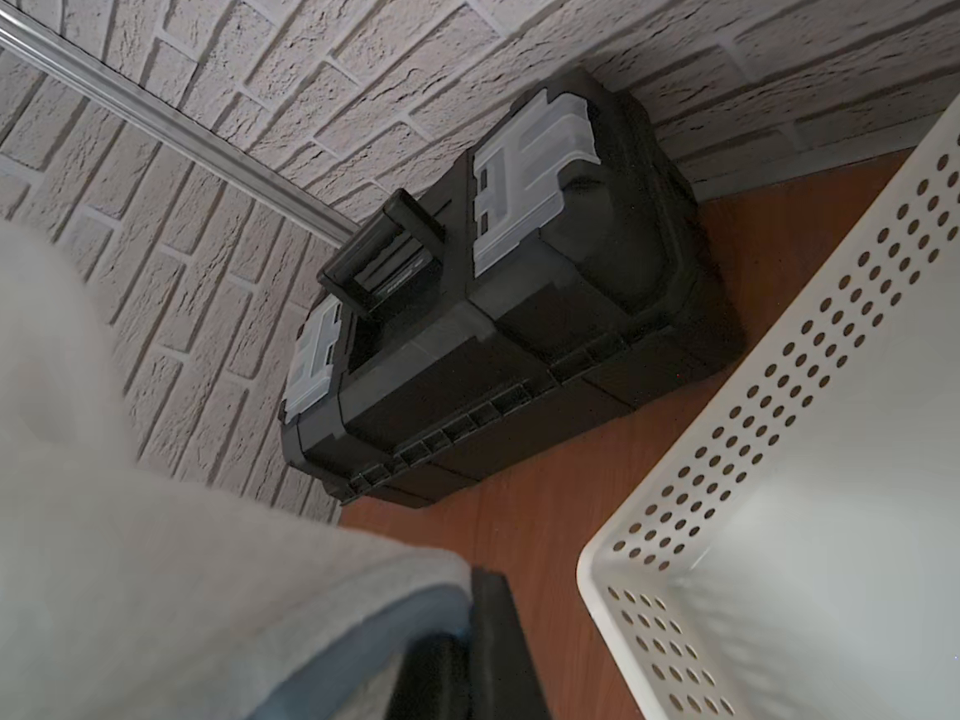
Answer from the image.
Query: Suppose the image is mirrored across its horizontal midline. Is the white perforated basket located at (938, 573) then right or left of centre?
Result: right
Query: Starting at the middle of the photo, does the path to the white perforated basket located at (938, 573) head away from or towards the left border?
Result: away from
